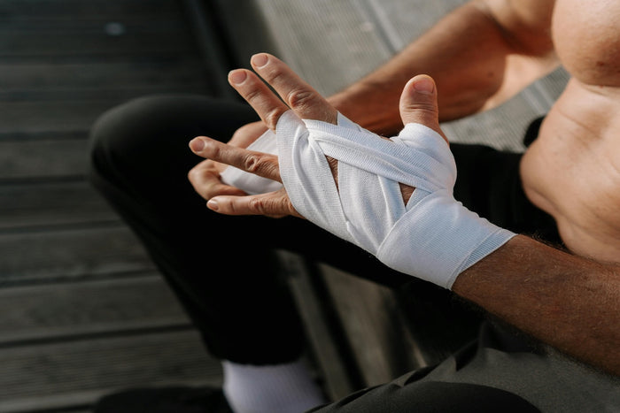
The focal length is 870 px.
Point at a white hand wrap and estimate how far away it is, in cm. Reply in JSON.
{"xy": [378, 195], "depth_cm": 60.8}
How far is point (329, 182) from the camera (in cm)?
62.0
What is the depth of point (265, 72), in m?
0.655
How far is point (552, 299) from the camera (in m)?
0.616
